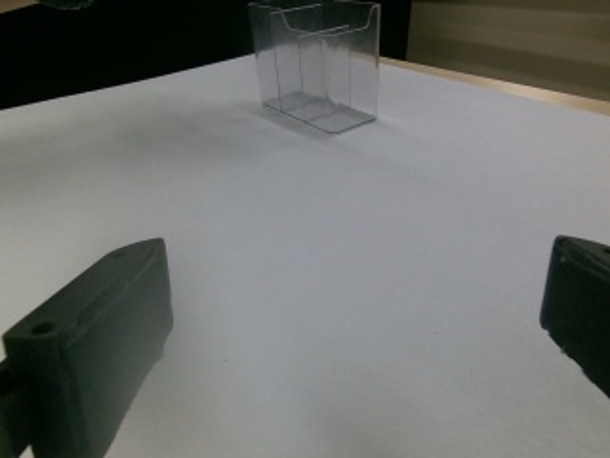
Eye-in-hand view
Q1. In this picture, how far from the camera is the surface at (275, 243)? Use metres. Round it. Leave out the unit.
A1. 0.25

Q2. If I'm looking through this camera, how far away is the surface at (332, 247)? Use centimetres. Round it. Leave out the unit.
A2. 24

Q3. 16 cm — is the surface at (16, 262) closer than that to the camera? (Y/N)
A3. N

